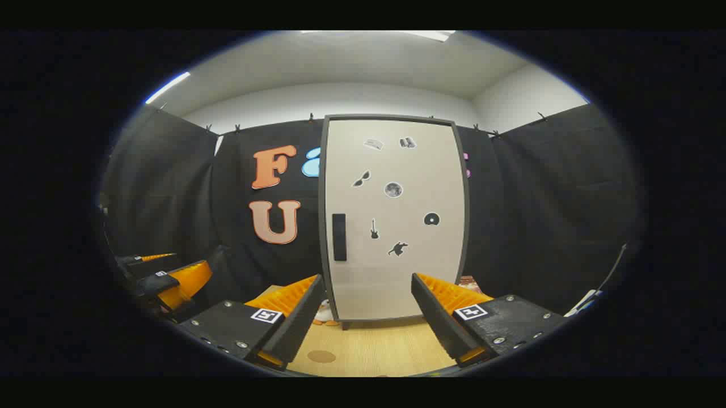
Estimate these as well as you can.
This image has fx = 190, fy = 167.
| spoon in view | no |
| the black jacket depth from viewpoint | not visible |
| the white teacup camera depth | white teacup not found |
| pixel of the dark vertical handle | (x=339, y=237) |
